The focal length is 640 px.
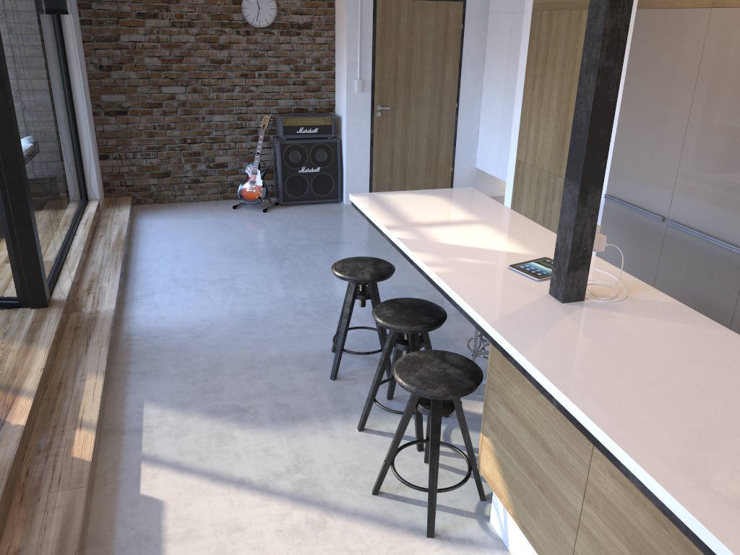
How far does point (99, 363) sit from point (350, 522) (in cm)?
179

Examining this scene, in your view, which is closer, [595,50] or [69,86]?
[595,50]

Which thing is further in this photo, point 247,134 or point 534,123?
point 247,134

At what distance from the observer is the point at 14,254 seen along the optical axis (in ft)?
12.6

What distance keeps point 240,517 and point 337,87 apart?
5349mm

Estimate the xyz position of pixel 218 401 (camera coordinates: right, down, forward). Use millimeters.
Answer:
(-807, 608, 3416)

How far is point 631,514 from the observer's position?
1.62 m

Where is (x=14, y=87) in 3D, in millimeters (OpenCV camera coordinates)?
(-2124, -1195, 3824)

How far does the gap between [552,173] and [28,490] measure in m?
4.02

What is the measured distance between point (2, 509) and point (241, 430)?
1076mm

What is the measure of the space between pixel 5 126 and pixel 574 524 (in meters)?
3.49

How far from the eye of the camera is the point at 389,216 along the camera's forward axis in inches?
138

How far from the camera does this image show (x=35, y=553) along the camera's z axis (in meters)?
2.30

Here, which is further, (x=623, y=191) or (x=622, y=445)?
(x=623, y=191)

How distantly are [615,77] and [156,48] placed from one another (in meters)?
5.43

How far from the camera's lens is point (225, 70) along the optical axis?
6.65m

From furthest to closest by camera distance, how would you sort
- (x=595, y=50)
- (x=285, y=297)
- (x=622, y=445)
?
1. (x=285, y=297)
2. (x=595, y=50)
3. (x=622, y=445)

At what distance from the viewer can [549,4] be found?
476 cm

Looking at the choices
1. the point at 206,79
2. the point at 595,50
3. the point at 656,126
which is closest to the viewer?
the point at 595,50

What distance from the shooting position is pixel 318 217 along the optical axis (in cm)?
663

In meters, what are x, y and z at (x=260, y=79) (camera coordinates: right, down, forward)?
(-1.16, -2.20, 6.78)

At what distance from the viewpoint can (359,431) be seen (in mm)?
3190

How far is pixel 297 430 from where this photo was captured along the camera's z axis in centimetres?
319
